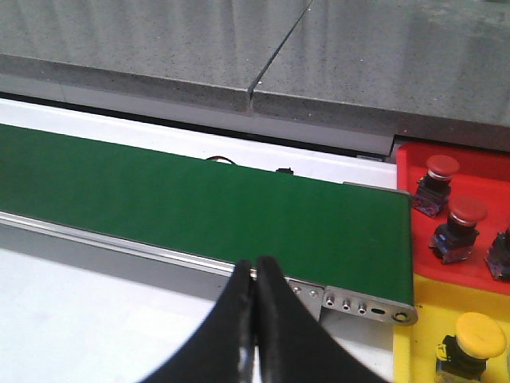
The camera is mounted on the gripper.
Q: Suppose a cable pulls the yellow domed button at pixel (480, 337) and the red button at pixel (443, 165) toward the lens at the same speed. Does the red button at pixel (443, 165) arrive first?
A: No.
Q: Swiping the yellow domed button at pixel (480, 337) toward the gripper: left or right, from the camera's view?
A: Left.
